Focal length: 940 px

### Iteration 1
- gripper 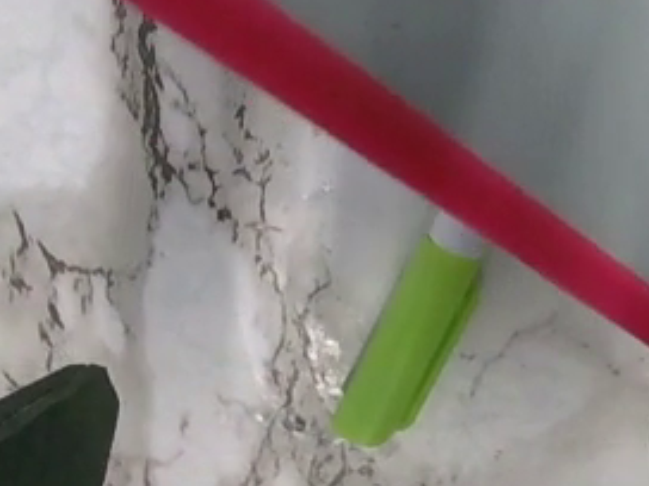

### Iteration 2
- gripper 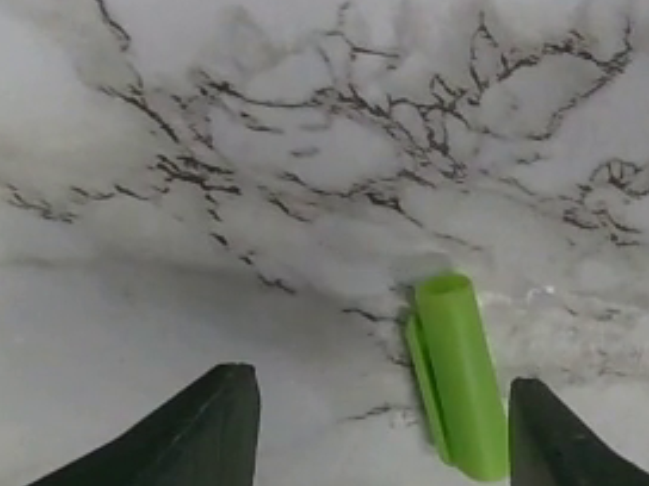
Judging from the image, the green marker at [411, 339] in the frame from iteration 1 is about 1.8in long.
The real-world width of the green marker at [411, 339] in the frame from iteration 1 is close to 0.6in.
